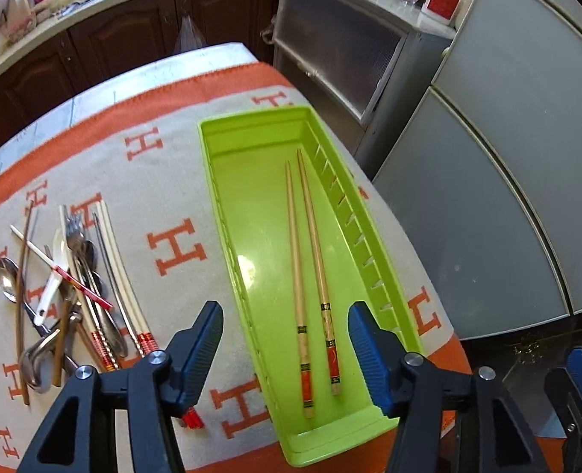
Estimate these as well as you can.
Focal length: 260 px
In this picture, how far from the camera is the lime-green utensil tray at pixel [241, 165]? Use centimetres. Its depth is about 26.3 cm.
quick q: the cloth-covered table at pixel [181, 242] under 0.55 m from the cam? yes
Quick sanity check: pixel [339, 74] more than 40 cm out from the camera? yes
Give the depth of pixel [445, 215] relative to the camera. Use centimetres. It's about 55.1 cm away.
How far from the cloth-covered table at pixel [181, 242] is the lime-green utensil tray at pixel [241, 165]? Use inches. I get 3.9 in.
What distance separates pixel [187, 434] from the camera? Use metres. Pixel [187, 434] sits about 0.157 m away.
